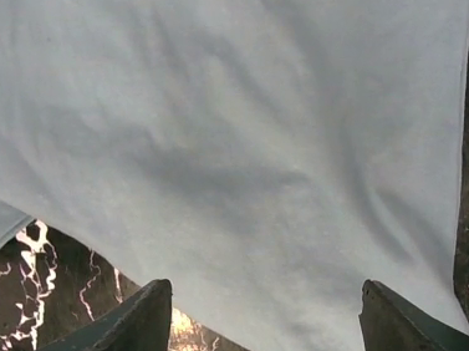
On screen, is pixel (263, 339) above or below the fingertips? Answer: Pixel (263, 339) appears below the fingertips in the camera image.
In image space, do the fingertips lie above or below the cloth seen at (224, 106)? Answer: The fingertips appear below the cloth seen at (224, 106) in the image.
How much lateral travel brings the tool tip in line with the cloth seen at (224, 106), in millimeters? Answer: 22 millimeters to the left, more or less.
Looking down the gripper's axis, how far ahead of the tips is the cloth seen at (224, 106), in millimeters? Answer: Something like 137 millimeters.
